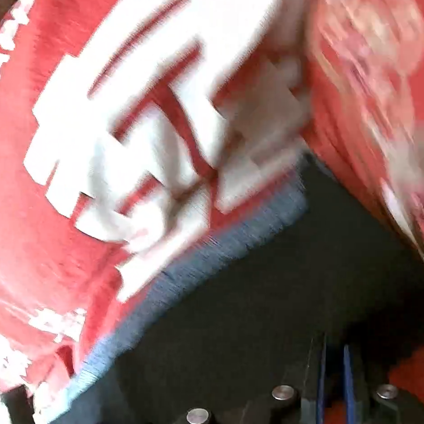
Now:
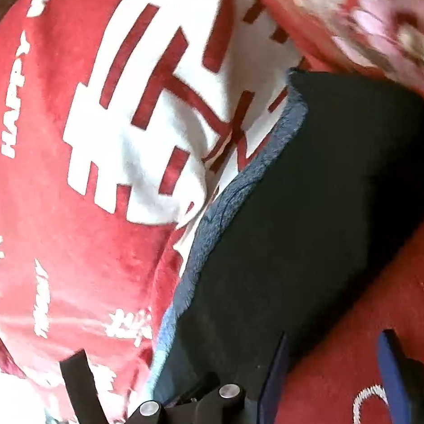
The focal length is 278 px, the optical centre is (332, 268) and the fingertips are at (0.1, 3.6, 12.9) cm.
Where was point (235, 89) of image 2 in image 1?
[231, 131]
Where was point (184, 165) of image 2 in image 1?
[149, 191]
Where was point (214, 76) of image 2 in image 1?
[215, 110]
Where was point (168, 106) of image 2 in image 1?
[154, 127]
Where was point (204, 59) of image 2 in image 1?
[212, 88]
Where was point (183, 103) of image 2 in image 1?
[171, 127]
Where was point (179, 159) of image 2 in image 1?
[146, 184]
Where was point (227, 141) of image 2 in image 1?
[200, 179]
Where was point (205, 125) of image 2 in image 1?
[186, 159]
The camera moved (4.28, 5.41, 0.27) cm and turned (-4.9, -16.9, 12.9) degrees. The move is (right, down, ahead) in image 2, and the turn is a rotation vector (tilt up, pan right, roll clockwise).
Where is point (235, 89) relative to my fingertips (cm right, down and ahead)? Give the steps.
Match in image 1: (231, 131)
Lens distortion: too large to triangulate
Depth ≈ 22.2 cm
Right of the camera ≈ -9.7 cm
Down from the camera ≈ -17.9 cm
From the fingertips = (right, down, depth) − fingertips = (-9.7, -17.9, 22.2) − (0.1, 3.6, 12.9) = (-9.8, -21.5, 9.3) cm
If I closed now, would that point be between the fingertips? no
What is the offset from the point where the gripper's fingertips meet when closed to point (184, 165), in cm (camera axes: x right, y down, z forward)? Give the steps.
Match in image 1: (149, 191)
Lens distortion: too large to triangulate
Depth ≈ 26.4 cm
Right of the camera ≈ -16.6 cm
Down from the camera ≈ -11.6 cm
From the fingertips = (right, down, depth) − fingertips = (-16.6, -11.6, 26.4) − (0.1, 3.6, 12.9) = (-16.7, -15.2, 13.5) cm
If I closed now, would that point be between the fingertips? no
